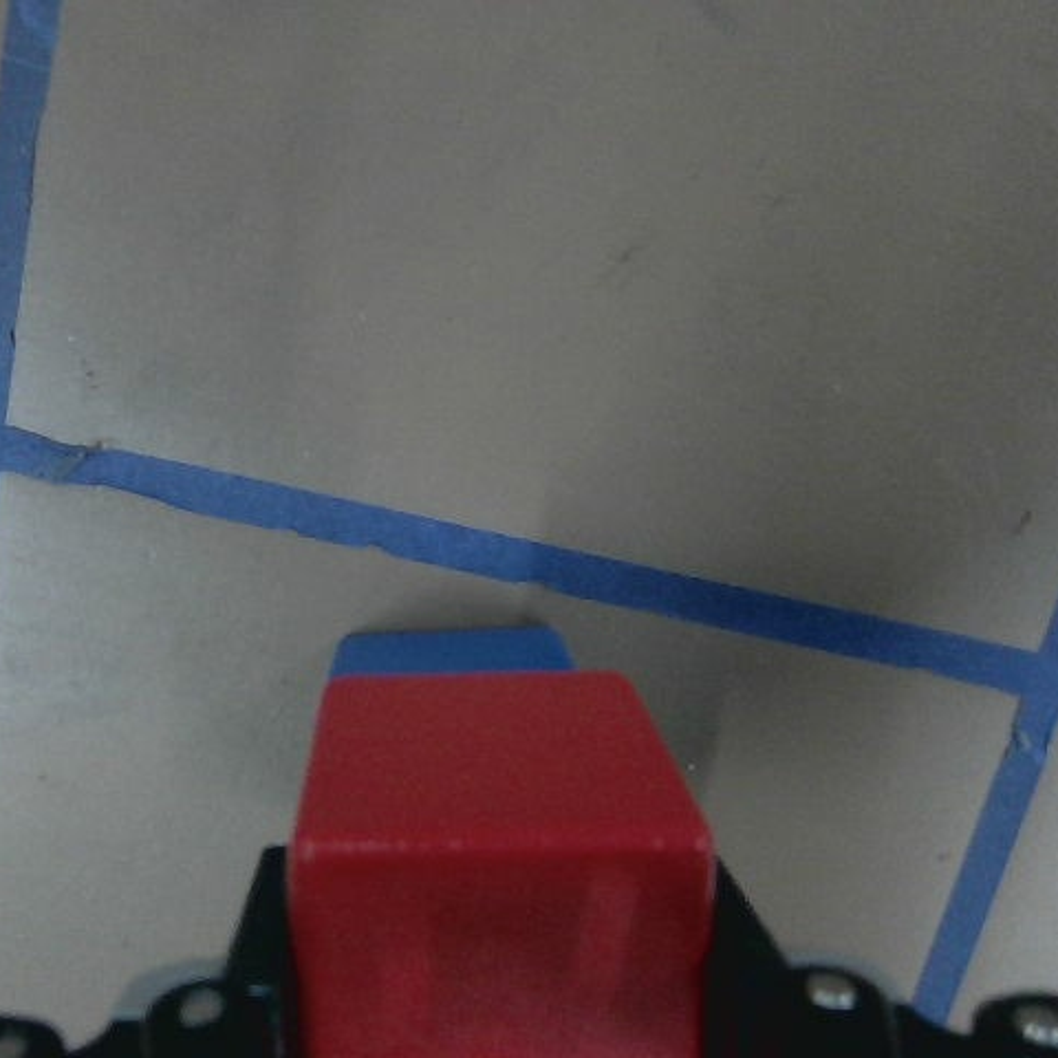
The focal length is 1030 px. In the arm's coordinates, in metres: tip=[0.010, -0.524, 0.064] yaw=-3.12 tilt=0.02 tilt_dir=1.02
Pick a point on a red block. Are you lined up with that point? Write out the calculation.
Red block: at (503, 876)
Where the gripper would land: (483, 897)
Offset right in the picture ≈ 0.001 m
Offset up in the picture ≈ 0.017 m
Picture right, in the arm's axes = (cos(yaw), sin(yaw)) = (cos(-3.12), sin(-3.12)) = (-1.000, -0.022)
Picture up, in the arm's axes = (-sin(yaw), cos(yaw)) = (0.022, -1.000)
Move = offset right * picture right + offset up * picture up = 0.001 * (-1.000, -0.022) + 0.017 * (0.022, -1.000) = (-0.001, -0.017) m
Goal = tip + move = (0.010, -0.524) + (-0.001, -0.017) = (0.009, -0.541) m
Distance to move = sqrt((-0.001)^2 + (-0.017)^2) = 0.017 m
Lined up (within 0.02 m)? 0.017 < 0.02, so yes
